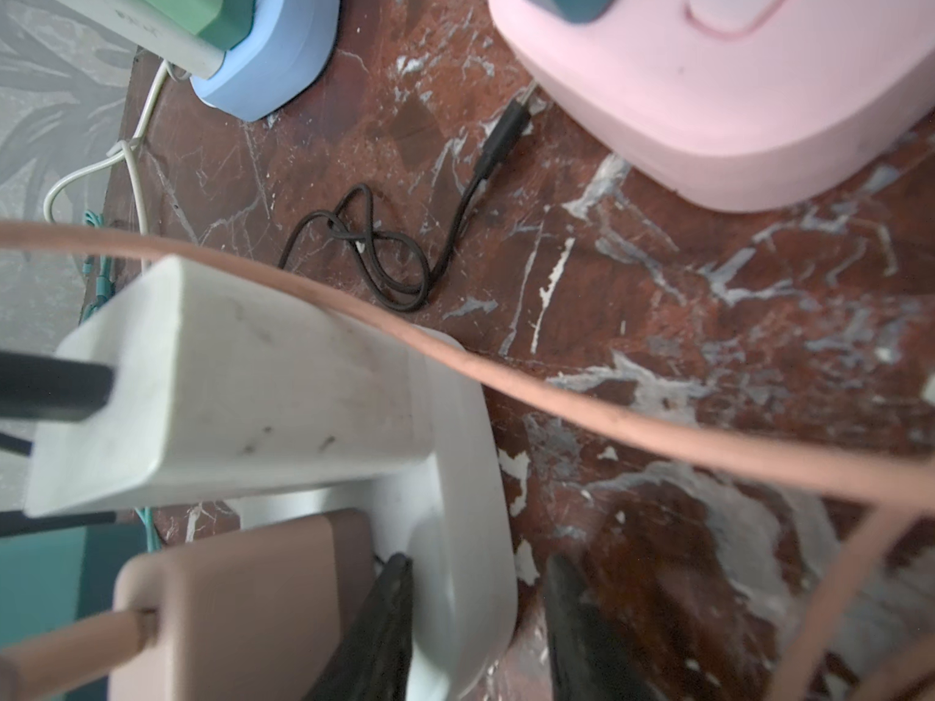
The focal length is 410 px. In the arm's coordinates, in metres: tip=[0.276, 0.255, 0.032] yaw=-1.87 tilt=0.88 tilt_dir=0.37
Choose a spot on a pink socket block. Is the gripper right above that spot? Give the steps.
Pink socket block: pixel (751, 117)
Spot straight below the gripper: (470, 572)
Error right in the picture ≈ 0.063 m
Error up in the picture ≈ 0.078 m
Picture right, in the arm's axes = (cos(yaw), sin(yaw)) = (cos(-1.87), sin(-1.87)) = (-0.295, -0.956)
Picture up, in the arm's axes = (-sin(yaw), cos(yaw)) = (0.956, -0.295)
Move = error right × picture right + error up × picture up = 0.063 × (-0.295, -0.956) + 0.078 × (0.956, -0.295) = (0.056, -0.083) m
Target = tip + move = (0.276, 0.255) + (0.056, -0.083) = (0.332, 0.172) m
Length of the move = √(0.056² + (-0.083)²) = 0.100 m
Lined up (within 0.02 m)? 0.100 ≥ 0.02, so no
